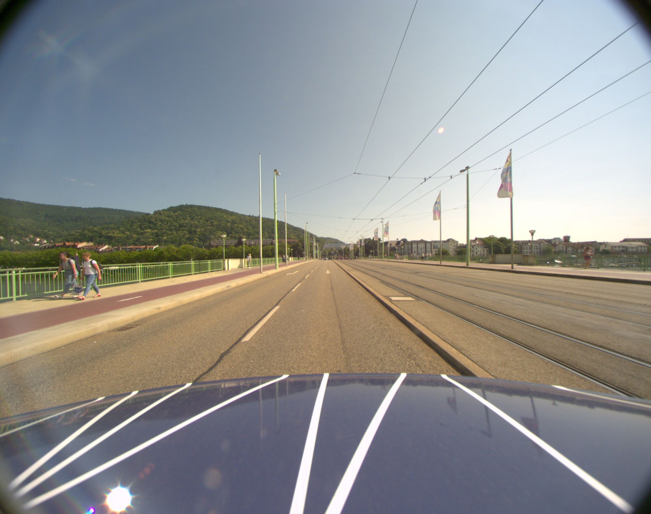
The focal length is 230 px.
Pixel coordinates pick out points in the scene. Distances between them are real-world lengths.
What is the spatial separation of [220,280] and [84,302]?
666 centimetres

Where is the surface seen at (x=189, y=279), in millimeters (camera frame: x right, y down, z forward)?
(-8767, 1292, 14617)

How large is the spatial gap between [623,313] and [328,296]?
26.7 ft

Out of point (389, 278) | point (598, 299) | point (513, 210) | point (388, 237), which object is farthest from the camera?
point (388, 237)

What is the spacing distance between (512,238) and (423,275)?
31.2ft

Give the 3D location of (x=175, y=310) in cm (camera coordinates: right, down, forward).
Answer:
(-483, 162, 728)

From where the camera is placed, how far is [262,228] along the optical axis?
1910 centimetres

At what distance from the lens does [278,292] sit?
10587 millimetres

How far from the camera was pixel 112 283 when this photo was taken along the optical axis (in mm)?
10786

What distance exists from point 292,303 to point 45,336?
5688 millimetres

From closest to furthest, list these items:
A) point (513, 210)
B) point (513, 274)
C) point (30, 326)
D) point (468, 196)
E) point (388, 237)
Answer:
point (30, 326), point (513, 274), point (513, 210), point (468, 196), point (388, 237)

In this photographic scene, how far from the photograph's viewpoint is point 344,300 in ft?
27.3

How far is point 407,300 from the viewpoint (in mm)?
7731

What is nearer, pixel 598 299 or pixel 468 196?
pixel 598 299

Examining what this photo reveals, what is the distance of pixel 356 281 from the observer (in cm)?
1311

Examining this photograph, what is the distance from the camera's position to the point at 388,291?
9.38 m

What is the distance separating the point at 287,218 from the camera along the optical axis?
102 feet

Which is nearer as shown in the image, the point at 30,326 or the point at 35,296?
the point at 30,326

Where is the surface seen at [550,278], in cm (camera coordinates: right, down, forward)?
(1402, 121, 1430)

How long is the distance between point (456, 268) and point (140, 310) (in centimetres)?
2630

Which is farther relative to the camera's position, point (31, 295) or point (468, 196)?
point (468, 196)

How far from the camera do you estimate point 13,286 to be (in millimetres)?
7368

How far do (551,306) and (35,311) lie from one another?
14943 millimetres
